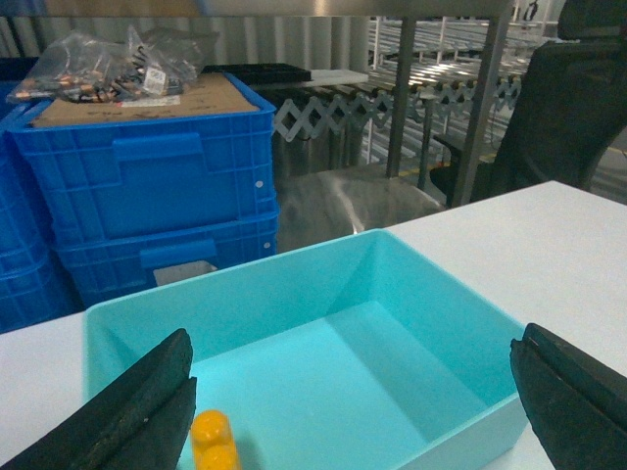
| the yellow brick horizontal offset from tool tip | 8.6 centimeters to the left. |
| the yellow brick forward offset from the jaw tips along the tool axis | 9.7 centimeters. |
| gripper line to the yellow brick, vertical (wrist cam) | 19.5 centimeters down. |
